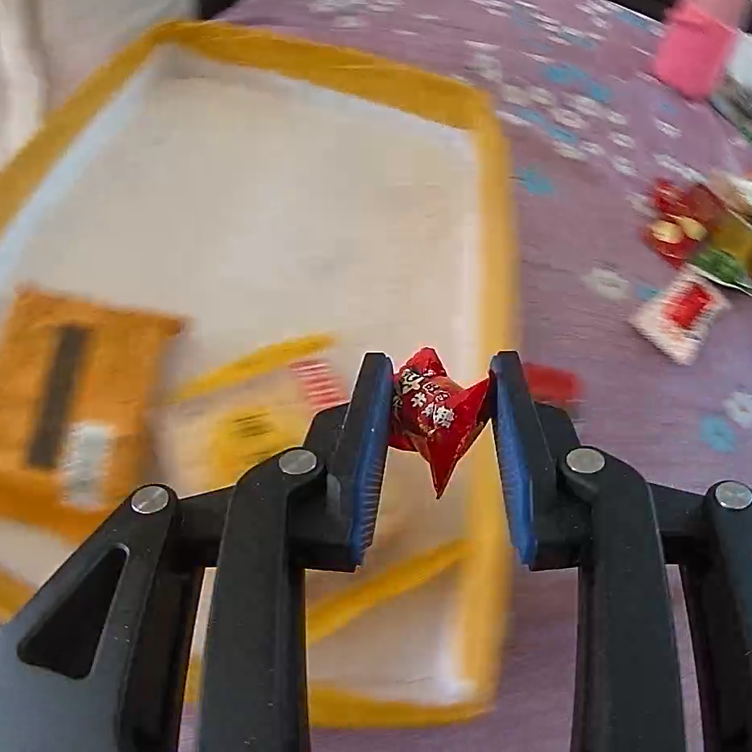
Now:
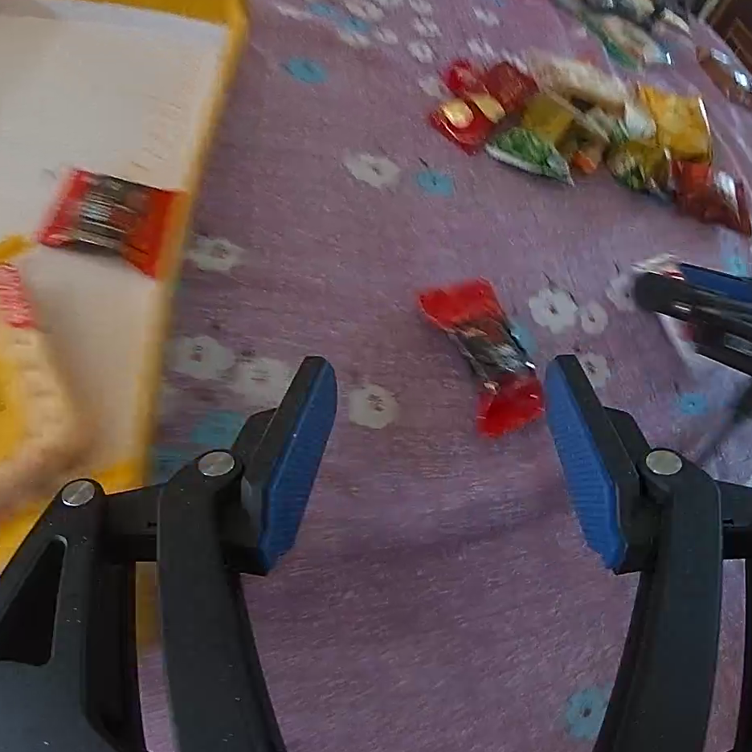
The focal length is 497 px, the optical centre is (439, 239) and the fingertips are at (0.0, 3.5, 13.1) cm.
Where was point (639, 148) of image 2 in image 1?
out of view
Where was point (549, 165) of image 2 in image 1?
[739, 281]
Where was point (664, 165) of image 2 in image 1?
out of view
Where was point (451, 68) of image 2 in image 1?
[655, 188]
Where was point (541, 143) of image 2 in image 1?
[733, 262]
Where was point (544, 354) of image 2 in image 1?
[740, 447]
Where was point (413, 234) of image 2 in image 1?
[645, 344]
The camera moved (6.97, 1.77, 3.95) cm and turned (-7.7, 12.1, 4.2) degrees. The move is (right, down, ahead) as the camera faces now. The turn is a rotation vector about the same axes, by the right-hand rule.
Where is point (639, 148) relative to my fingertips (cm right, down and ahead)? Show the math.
Same point in image 1: out of view, so can't triangulate
Depth ~ 30.5 cm
Right of the camera ~ 13.1 cm
Down from the camera ~ -6.0 cm
Offset = (right, down, depth) - fingertips = (13.1, -6.0, 30.5) - (0.0, 3.5, 13.1) = (13.1, -9.5, 17.4) cm
Between the fingers? no
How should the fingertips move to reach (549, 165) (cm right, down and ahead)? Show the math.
Same point in image 1: (739, 281)
Lens distortion: too large to triangulate
Depth ~ 27.5 cm
Right of the camera ~ 6.2 cm
Down from the camera ~ -4.2 cm
Offset = (right, down, depth) - fingertips = (6.2, -4.2, 27.5) - (0.0, 3.5, 13.1) = (6.2, -7.7, 14.4) cm
Between the fingers? no
